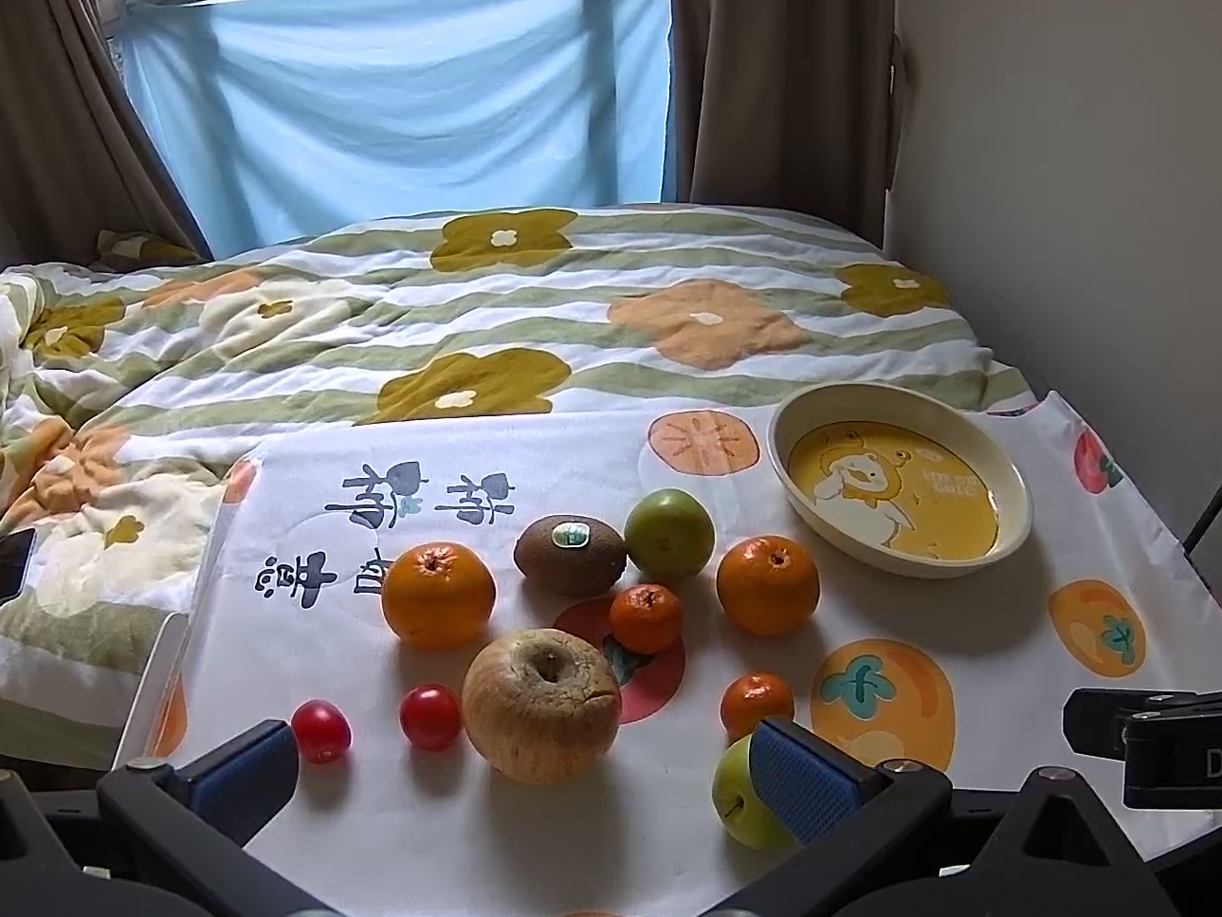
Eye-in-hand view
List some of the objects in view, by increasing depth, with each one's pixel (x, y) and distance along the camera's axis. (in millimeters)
1. green apple: [741, 813]; 285 mm
2. large apple: [540, 706]; 294 mm
3. orange fruit: [751, 698]; 327 mm
4. red cherry tomato: [321, 732]; 338 mm
5. red cherry tomato: [429, 715]; 339 mm
6. orange fruit: [767, 585]; 360 mm
7. orange fruit: [436, 595]; 366 mm
8. orange fruit: [645, 619]; 369 mm
9. green apple: [669, 535]; 390 mm
10. brown kiwi: [573, 556]; 393 mm
11. yellow white plate: [899, 480]; 460 mm

